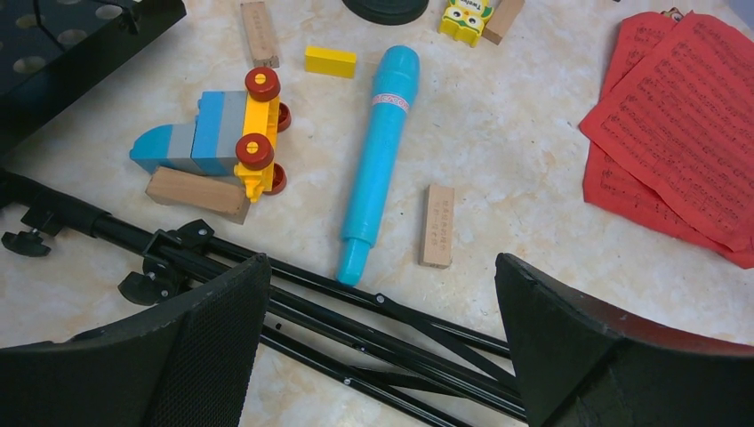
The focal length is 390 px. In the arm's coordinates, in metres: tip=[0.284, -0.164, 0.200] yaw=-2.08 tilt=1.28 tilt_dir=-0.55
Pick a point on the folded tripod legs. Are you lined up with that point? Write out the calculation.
Folded tripod legs: pixel (347, 334)
Where the gripper would land if it went straight down: (353, 317)
Gap right in the image: about -0.005 m
Gap up in the image: about -0.013 m
Image right, in the arm's axes = (cos(yaw), sin(yaw)) = (cos(-2.08), sin(-2.08)) = (-0.487, -0.873)
Image up, in the arm's axes = (-sin(yaw), cos(yaw)) = (0.873, -0.487)
Move = gap right * image right + gap up * image up = -0.005 * (-0.487, -0.873) + (-0.013) * (0.873, -0.487) = (-0.009, 0.011) m
Goal = tip + move = (0.284, -0.164) + (-0.009, 0.011) = (0.275, -0.153) m
Distance to move = sqrt((-0.009)^2 + 0.011^2) = 0.014 m
Lined up (within 0.02 m)? 0.014 < 0.02, so yes
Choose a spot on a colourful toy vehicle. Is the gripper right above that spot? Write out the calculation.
Colourful toy vehicle: pixel (222, 133)
Where the gripper would land if it went straight down: (353, 317)
Gap right in the image: about -0.112 m
Gap up in the image: about 0.140 m
Image right, in the arm's axes = (cos(yaw), sin(yaw)) = (cos(-2.08), sin(-2.08)) = (-0.487, -0.873)
Image up, in the arm's axes = (-sin(yaw), cos(yaw)) = (0.873, -0.487)
Move = gap right * image right + gap up * image up = -0.112 * (-0.487, -0.873) + 0.140 * (0.873, -0.487) = (0.177, 0.030) m
Goal = tip + move = (0.284, -0.164) + (0.177, 0.030) = (0.461, -0.134) m
Distance to move = sqrt(0.177^2 + 0.030^2) = 0.180 m
Lined up (within 0.02 m)? 0.180 >= 0.02, so no
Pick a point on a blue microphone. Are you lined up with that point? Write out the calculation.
Blue microphone: pixel (377, 151)
Where the gripper would land if it went straight down: (353, 317)
Gap right in the image: about 0.015 m
Gap up in the image: about 0.143 m
Image right, in the arm's axes = (cos(yaw), sin(yaw)) = (cos(-2.08), sin(-2.08)) = (-0.487, -0.873)
Image up, in the arm's axes = (-sin(yaw), cos(yaw)) = (0.873, -0.487)
Move = gap right * image right + gap up * image up = 0.015 * (-0.487, -0.873) + 0.143 * (0.873, -0.487) = (0.118, -0.083) m
Goal = tip + move = (0.284, -0.164) + (0.118, -0.083) = (0.402, -0.247) m
Distance to move = sqrt(0.118^2 + (-0.083)^2) = 0.144 m
Lined up (within 0.02 m)? 0.144 >= 0.02, so no
